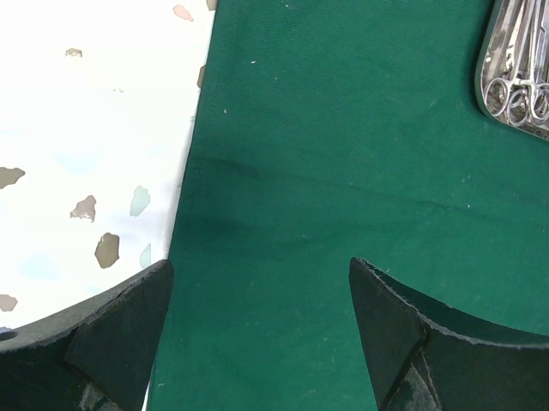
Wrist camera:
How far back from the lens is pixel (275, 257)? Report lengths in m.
0.219
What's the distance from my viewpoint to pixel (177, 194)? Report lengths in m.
0.189
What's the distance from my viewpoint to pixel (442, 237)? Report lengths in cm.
27.0
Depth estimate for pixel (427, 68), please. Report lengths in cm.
23.0
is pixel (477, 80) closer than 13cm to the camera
no
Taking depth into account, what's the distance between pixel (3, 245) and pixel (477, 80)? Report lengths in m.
0.313
